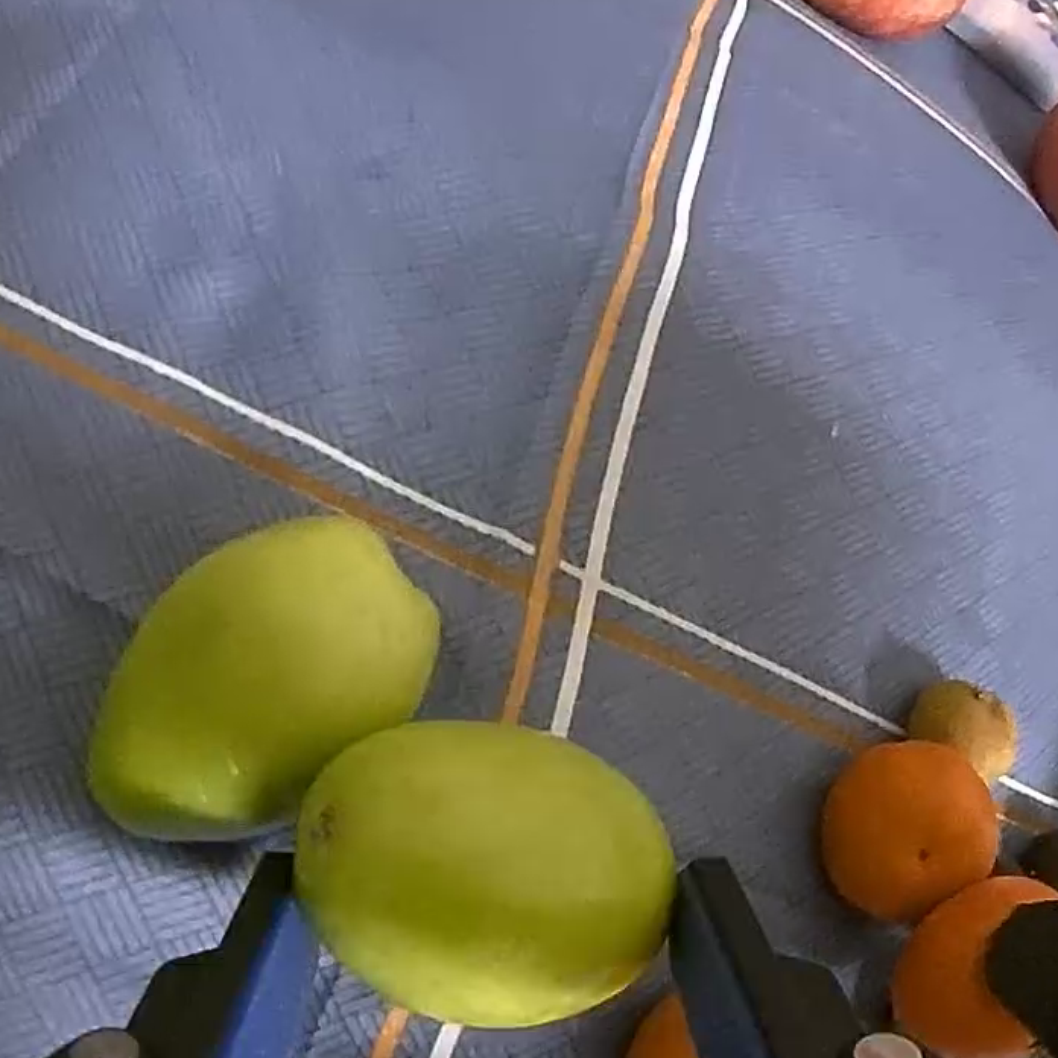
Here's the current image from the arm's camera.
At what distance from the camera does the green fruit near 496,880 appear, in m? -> 0.101
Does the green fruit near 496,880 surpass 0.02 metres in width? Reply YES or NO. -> YES
